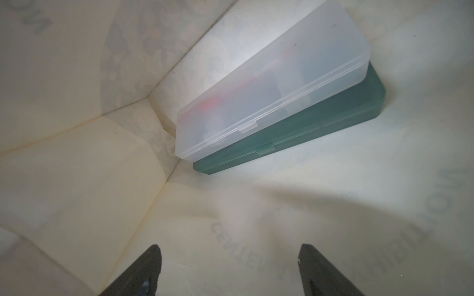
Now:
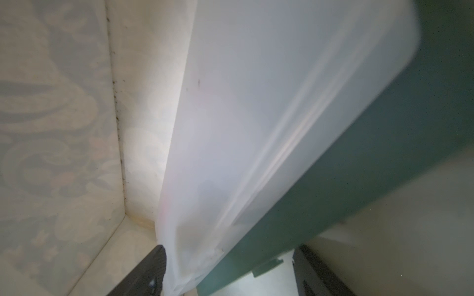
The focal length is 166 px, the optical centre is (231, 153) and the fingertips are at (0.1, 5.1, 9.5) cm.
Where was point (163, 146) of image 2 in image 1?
[228, 63]
